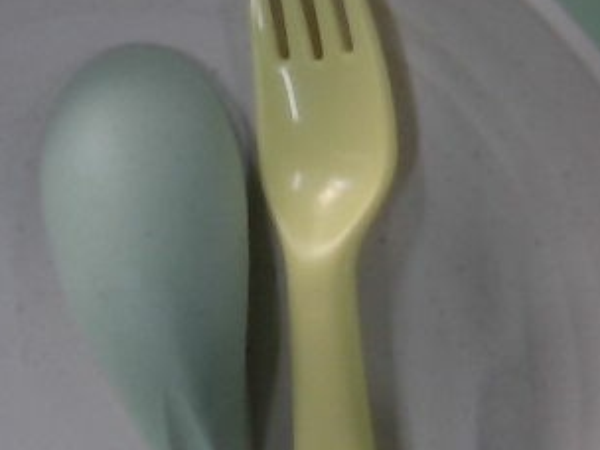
What is the depth value of the spot at (310,176), in cm? Answer in JSON.

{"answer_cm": 15.7}

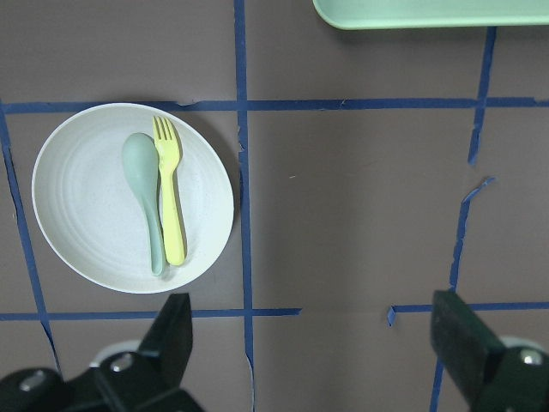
What is the depth value of the spot at (128,73), in cm? Answer in JSON.

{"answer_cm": 38.7}

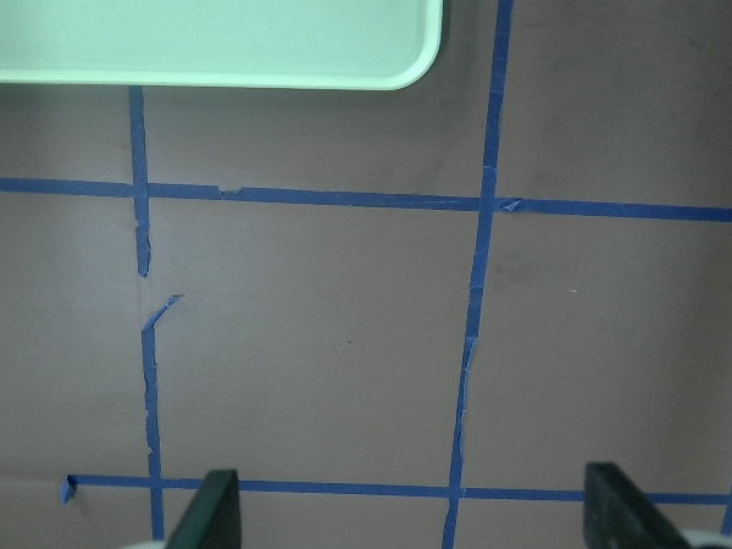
What is the depth value of the spot at (542,204), in cm? Answer in JSON.

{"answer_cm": 40.5}

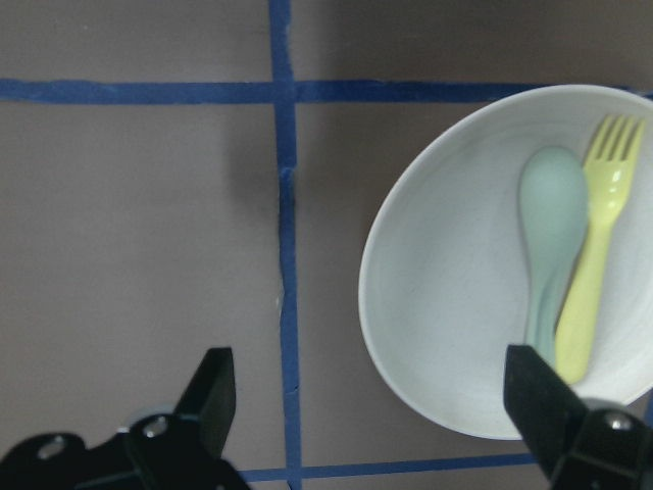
What is the depth value of the spot at (549,160), in cm? Answer in JSON.

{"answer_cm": 25.0}

